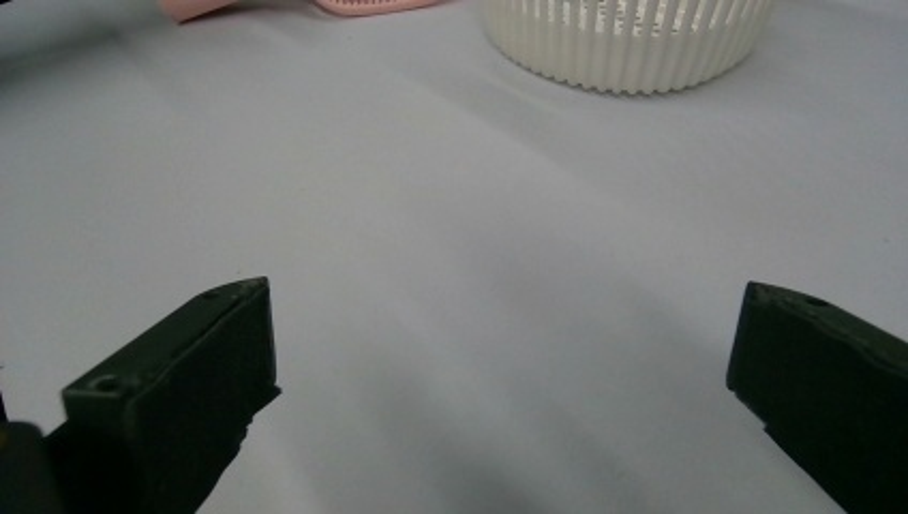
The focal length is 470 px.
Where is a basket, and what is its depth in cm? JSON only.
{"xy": [626, 35], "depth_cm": 20.0}
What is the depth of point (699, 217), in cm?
17.6
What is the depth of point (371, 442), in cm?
14.0
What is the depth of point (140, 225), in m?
0.213
